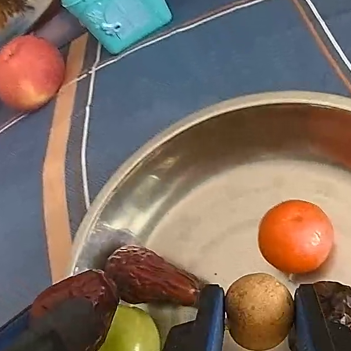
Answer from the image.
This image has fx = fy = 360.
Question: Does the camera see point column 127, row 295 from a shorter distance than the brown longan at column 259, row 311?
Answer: No.

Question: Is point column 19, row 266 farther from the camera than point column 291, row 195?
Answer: Yes.

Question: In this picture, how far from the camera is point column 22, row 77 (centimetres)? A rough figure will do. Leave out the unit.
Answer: 32

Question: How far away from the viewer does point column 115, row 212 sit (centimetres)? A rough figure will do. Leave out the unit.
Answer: 21

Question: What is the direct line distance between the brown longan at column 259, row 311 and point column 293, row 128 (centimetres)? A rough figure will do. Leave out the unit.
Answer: 11

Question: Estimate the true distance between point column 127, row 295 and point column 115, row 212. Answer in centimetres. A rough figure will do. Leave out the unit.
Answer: 5

